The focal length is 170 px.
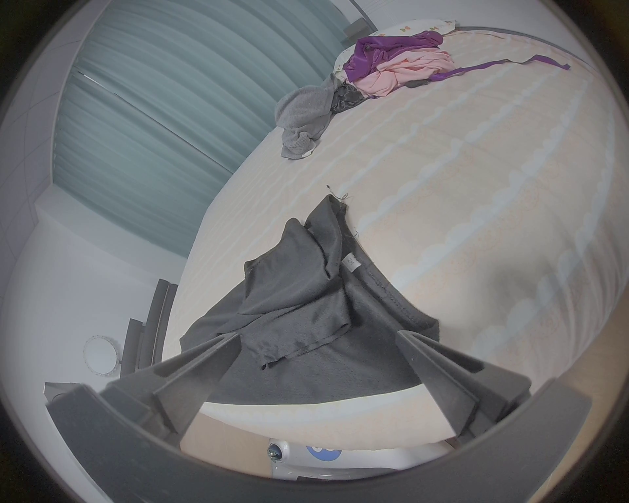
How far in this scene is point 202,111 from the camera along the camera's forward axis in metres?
1.00

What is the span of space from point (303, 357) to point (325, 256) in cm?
10.1

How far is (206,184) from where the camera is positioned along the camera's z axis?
4.973ft

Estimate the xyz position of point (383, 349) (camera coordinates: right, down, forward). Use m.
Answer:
(0.049, 0.069, 0.106)

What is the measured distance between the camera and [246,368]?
187mm

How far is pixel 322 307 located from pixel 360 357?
0.189 ft

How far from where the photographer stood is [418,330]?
0.336 feet

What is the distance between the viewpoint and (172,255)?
6.762 feet

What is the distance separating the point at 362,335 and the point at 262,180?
530 mm

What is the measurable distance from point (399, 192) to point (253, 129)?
5.238ft

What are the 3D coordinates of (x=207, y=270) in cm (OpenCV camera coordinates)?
(-36.6, 6.1, 52.3)

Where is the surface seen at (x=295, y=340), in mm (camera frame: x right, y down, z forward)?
(-18, 85, 154)

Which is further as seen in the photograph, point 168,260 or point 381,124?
point 168,260

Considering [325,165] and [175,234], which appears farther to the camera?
[175,234]

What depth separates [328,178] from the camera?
265mm

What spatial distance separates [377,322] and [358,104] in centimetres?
47.9

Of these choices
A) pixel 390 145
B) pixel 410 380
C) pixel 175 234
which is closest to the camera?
pixel 410 380

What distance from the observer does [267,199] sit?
403 millimetres

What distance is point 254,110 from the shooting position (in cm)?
111.8

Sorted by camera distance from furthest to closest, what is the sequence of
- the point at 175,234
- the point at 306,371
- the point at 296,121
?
1. the point at 175,234
2. the point at 296,121
3. the point at 306,371

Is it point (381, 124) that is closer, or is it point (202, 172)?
point (381, 124)

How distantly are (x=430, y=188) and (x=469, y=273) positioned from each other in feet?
0.30

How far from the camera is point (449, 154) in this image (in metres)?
0.14
